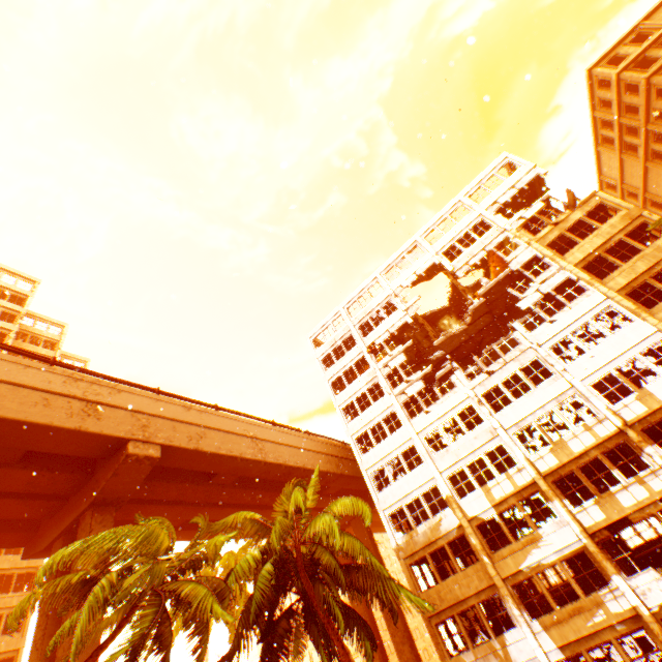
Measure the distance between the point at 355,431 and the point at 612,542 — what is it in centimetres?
1951

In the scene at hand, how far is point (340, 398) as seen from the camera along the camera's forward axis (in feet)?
96.6

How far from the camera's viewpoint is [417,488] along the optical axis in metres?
22.4

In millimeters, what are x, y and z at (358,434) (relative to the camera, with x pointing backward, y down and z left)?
(-26984, 8475, -2235)

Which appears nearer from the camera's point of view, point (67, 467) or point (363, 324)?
point (67, 467)

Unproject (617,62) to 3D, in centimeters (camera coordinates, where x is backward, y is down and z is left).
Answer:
(-3384, -2745, -2924)

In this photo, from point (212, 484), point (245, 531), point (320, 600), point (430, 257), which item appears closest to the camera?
point (320, 600)

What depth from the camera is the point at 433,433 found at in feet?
84.5

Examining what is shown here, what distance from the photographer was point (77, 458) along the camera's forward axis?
17391mm

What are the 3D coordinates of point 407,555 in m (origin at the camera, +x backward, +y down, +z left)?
(-21.09, 14.34, -4.84)

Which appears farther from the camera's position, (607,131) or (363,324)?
(607,131)

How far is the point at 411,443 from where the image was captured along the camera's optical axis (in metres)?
24.0

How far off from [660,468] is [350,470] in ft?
68.0

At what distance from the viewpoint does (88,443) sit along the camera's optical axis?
15.8 m

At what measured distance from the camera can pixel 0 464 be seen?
592 inches

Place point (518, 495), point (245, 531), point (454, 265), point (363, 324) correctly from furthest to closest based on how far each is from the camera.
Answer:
point (363, 324) > point (454, 265) > point (518, 495) > point (245, 531)

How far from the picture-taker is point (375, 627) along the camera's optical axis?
2870 cm

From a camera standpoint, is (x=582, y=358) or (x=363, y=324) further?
(x=363, y=324)

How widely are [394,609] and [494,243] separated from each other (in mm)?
24605

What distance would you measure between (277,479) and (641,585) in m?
20.7

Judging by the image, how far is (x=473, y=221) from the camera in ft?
92.7

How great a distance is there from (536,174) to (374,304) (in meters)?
16.5

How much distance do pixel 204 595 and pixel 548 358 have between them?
21036 mm
